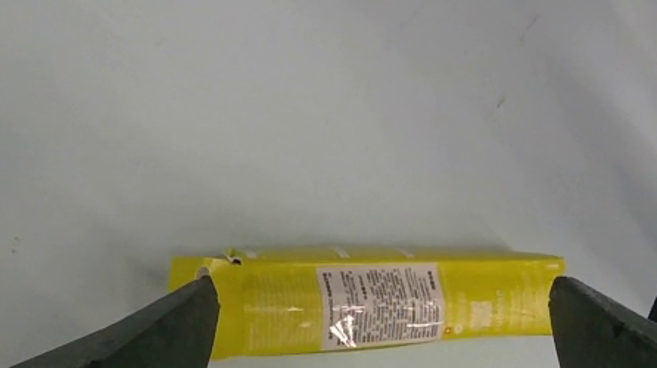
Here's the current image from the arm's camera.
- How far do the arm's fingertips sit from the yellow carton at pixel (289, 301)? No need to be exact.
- Looks like 7 cm.
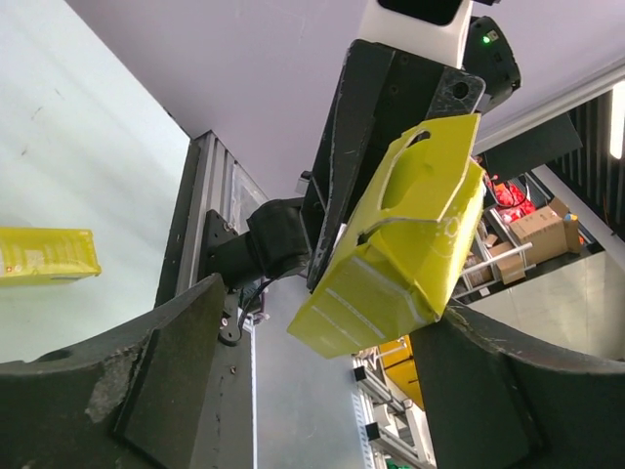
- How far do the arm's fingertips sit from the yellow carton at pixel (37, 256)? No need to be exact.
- Looks like 21 cm.
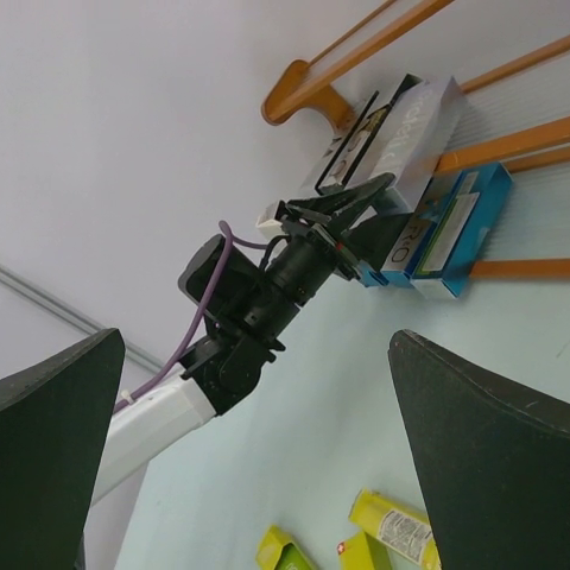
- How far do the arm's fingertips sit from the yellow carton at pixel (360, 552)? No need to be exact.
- Looks like 38 cm.
